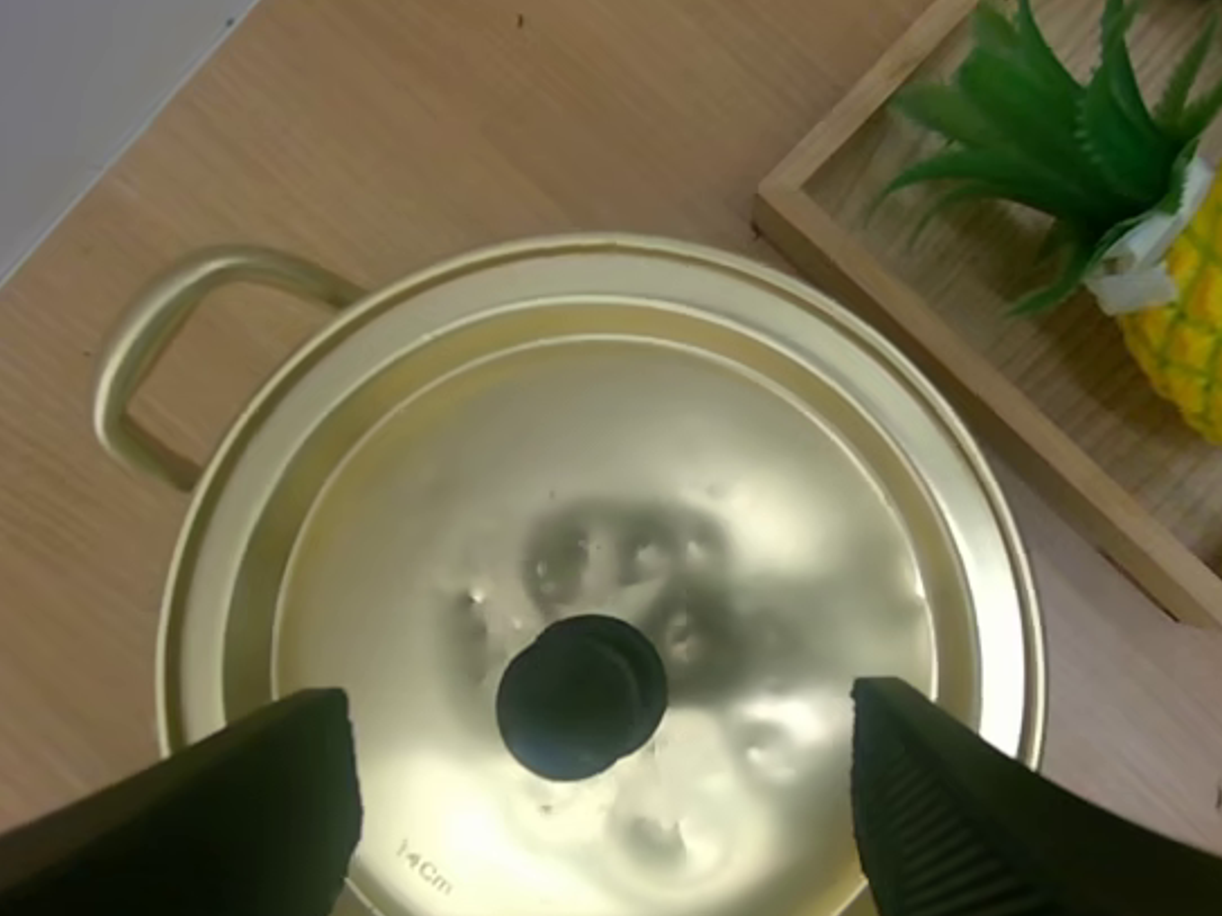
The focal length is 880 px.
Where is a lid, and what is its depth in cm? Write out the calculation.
Position in the image: (640, 433)
Edges: (163, 647), (1038, 647)
Apparent size = 1038 - 163 = 875 px
Real size ≈ 16.7 cm
Distance = focal length · real size / apparent size = 880 · 16.7 / 875 = 16.8 cm
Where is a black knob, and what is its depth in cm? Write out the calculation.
Position in the image: (586, 692)
Edges: (528, 645), (633, 750)
Apparent size = √((633 - 528)² + (750 - 645)²) = 148 px
Real size ≈ 2.4 cm
Distance = focal length · real size / apparent size = 880 · 2.4 / 148 = 14.3 cm
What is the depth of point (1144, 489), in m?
0.228
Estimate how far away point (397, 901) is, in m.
0.172
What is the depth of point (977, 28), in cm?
17.9
